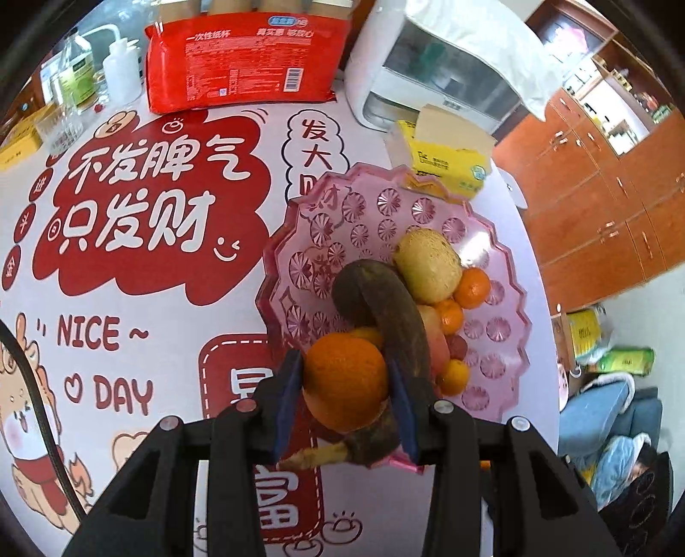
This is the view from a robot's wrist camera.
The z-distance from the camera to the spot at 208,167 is 10.0 inches.
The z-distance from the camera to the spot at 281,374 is 3.8 inches.
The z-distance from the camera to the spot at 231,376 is 7.9 inches.
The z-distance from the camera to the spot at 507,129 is 59.3 inches.
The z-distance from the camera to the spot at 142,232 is 8.3 inches.
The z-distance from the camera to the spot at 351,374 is 4.0 inches.
